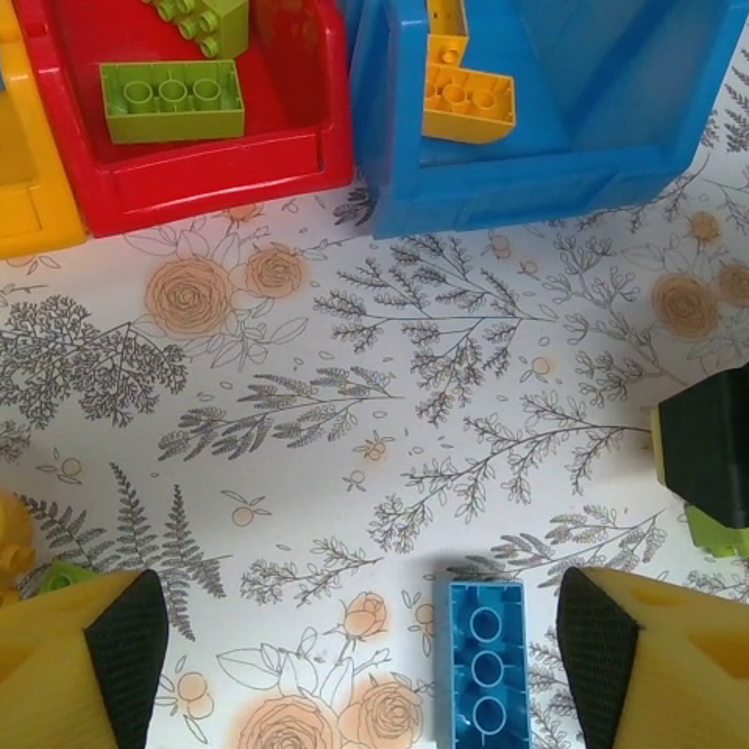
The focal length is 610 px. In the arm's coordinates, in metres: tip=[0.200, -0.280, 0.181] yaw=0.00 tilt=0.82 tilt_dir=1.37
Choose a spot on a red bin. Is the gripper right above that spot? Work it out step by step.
Red bin: at (205, 188)
Going straight down, the gripper lands at: (277, 597)
Gap right in the picture ≈ -0.038 m
Gap up in the picture ≈ 0.167 m
Picture right, in the arm's axes = (cos(yaw), sin(yaw)) = (cos(0.00), sin(0.00)) = (1.000, 0.000)
Picture up, in the arm's axes = (-sin(yaw), cos(yaw)) = (0.000, 1.000)
Move = gap right × picture right + gap up × picture up = -0.038 × (1.000, 0.000) + 0.167 × (0.000, 1.000) = (-0.038, 0.167) m
New position = tip + move = (0.200, -0.280) + (-0.038, 0.167) = (0.162, -0.113) m
Length of the move = √((-0.038)² + 0.167²) = 0.171 m
Lined up (within 0.02 m)? 0.171 ≥ 0.02, so no
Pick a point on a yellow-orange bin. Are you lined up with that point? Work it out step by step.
Yellow-orange bin: at (17, 219)
Going straight down, the gripper lands at: (277, 597)
Gap right in the picture ≈ -0.109 m
Gap up in the picture ≈ 0.143 m
Picture right, in the arm's axes = (cos(yaw), sin(yaw)) = (cos(0.00), sin(0.00)) = (1.000, 0.000)
Picture up, in the arm's axes = (-sin(yaw), cos(yaw)) = (0.000, 1.000)
Move = gap right × picture right + gap up × picture up = -0.109 × (1.000, 0.000) + 0.143 × (0.000, 1.000) = (-0.109, 0.143) m
New position = tip + move = (0.200, -0.280) + (-0.109, 0.143) = (0.091, -0.137) m
Length of the move = √((-0.109)² + 0.143²) = 0.180 m
Lined up (within 0.02 m)? 0.180 ≥ 0.02, so no
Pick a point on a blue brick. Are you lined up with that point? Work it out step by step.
Blue brick: at (489, 674)
Going straight down, the gripper lands at: (277, 597)
Gap right in the picture ≈ 0.082 m
Gap up in the picture ≈ -0.030 m
Picture right, in the arm's axes = (cos(yaw), sin(yaw)) = (cos(0.00), sin(0.00)) = (1.000, 0.000)
Picture up, in the arm's axes = (-sin(yaw), cos(yaw)) = (0.000, 1.000)
Move = gap right × picture right + gap up × picture up = 0.082 × (1.000, 0.000) + (-0.030) × (0.000, 1.000) = (0.082, -0.030) m
New position = tip + move = (0.200, -0.280) + (0.082, -0.030) = (0.282, -0.310) m
Length of the move = √(0.082² + (-0.030)²) = 0.087 m
Lined up (within 0.02 m)? 0.087 ≥ 0.02, so no
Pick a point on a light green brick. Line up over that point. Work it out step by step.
Light green brick: at (170, 103)
Going straight down, the gripper lands at: (277, 597)
Gap right in the picture ≈ -0.057 m
Gap up in the picture ≈ 0.218 m
Picture right, in the arm's axes = (cos(yaw), sin(yaw)) = (cos(0.00), sin(0.00)) = (1.000, 0.000)
Picture up, in the arm's axes = (-sin(yaw), cos(yaw)) = (0.000, 1.000)
Move = gap right × picture right + gap up × picture up = -0.057 × (1.000, 0.000) + 0.218 × (0.000, 1.000) = (-0.057, 0.218) m
New position = tip + move = (0.200, -0.280) + (-0.057, 0.218) = (0.143, -0.062) m
Length of the move = √((-0.057)² + 0.218²) = 0.225 m
Lined up before the move (within 0.02 m)? 0.225 ≥ 0.02, so no
